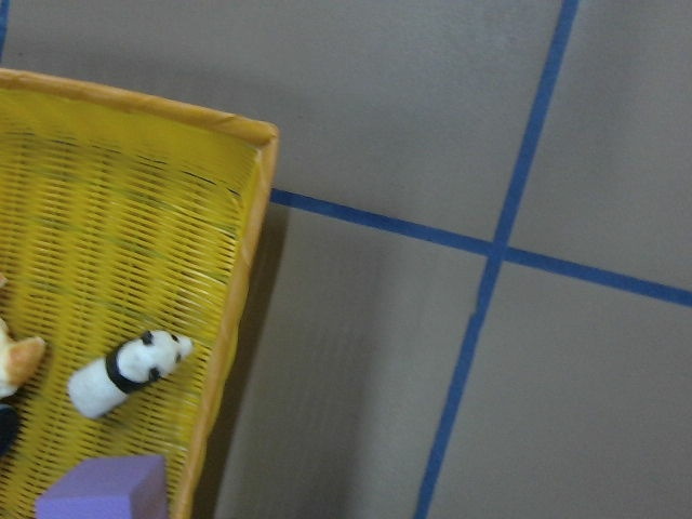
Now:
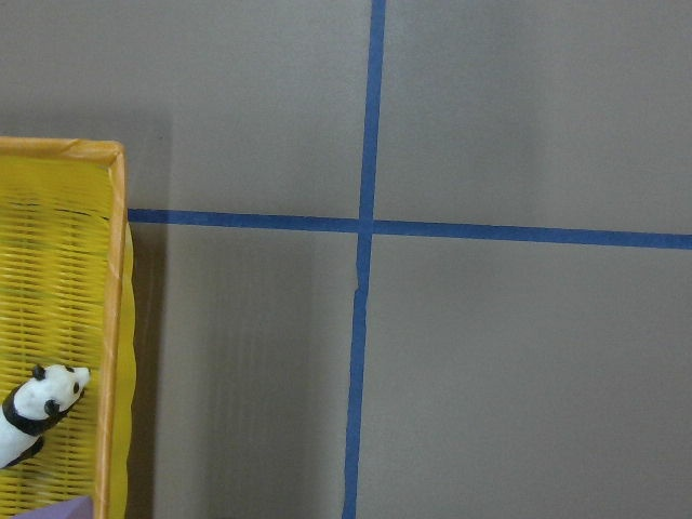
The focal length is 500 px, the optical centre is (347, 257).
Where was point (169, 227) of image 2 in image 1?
[290, 211]
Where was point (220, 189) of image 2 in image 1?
[351, 182]
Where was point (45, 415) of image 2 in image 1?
[146, 380]
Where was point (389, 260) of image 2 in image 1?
[514, 291]
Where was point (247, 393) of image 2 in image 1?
[337, 393]
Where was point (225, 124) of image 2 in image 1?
[370, 114]
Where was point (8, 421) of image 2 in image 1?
[108, 377]
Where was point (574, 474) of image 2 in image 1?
out of view
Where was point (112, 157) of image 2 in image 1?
[266, 139]
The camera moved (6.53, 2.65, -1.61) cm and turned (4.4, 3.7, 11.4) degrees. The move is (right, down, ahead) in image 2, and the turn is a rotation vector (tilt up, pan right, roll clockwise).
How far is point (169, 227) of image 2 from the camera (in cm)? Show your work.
Same point in image 1: (290, 211)
Lens distortion: small
Corrected for the turn = (290, 211) rotated by (-4.4, -3.7, -11.4) degrees = (253, 264)
Disparity in x = 253 - 169 = 84 px
Pixels from centre = 253 - 347 = -94 px
Depth = (focal length · move right - pixels from centre · move ahead) / disparity = (500 · 6.53 - (-94) · (-1.61)) / 84 = (3265 - 151.34) / 84 = 3113.66 / 84 = 37.1 cm
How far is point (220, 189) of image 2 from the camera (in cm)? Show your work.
Same point in image 1: (351, 182)
Lens distortion: small
Corrected for the turn = (351, 182) rotated by (-4.4, -3.7, -11.4) degrees = (308, 224)
Disparity in x = 308 - 220 = 88 px
Pixels from centre = 308 - 347 = -39 px
Depth = (focal length · move right - pixels from centre · move ahead) / disparity = (500 · 6.53 - (-39) · (-1.61)) / 88 = (3265 - 62.79) / 88 = 3202.21 / 88 = 36.4 cm
